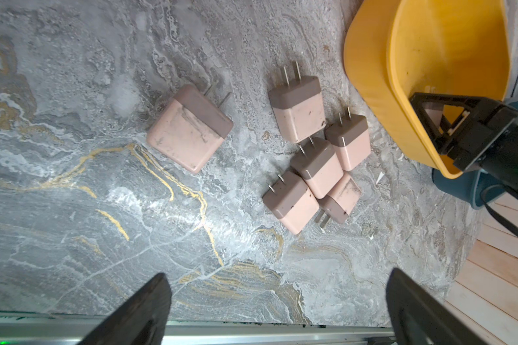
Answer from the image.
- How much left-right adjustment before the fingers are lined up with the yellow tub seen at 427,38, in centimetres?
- It comes to 18.7 cm to the right.
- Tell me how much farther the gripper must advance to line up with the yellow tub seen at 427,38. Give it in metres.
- Approx. 0.245 m.
